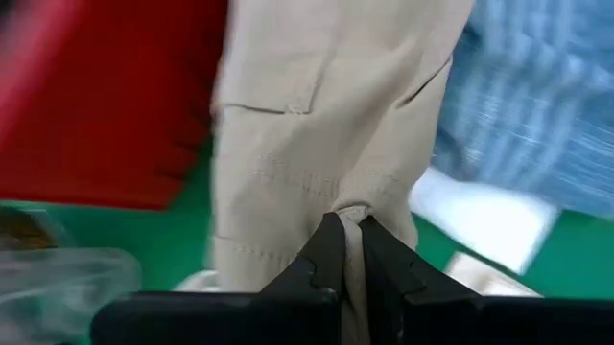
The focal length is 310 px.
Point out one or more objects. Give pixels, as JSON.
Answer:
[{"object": "beige cloth", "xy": [350, 208]}]

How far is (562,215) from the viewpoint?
0.27 metres

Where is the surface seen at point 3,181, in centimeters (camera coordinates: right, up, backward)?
(-16.4, -0.3, -16.5)

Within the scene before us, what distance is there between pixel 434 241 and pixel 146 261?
289 millimetres

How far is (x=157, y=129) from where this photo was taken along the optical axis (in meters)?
0.26

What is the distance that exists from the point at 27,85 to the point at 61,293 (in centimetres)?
20.0

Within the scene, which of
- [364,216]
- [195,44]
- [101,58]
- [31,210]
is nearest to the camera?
[364,216]

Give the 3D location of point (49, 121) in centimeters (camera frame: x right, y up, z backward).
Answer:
(-14.6, 3.0, -17.2)

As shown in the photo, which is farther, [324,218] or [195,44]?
[195,44]

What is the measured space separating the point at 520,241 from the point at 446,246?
62 mm

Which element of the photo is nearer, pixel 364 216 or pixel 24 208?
pixel 364 216

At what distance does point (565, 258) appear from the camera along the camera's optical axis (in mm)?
260

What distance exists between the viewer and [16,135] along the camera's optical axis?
0.523 feet

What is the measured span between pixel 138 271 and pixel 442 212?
31.1 centimetres

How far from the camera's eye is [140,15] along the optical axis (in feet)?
0.65

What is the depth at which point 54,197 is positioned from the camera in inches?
8.03

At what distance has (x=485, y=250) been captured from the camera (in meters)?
0.27

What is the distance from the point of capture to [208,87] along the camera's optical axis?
12.07 inches
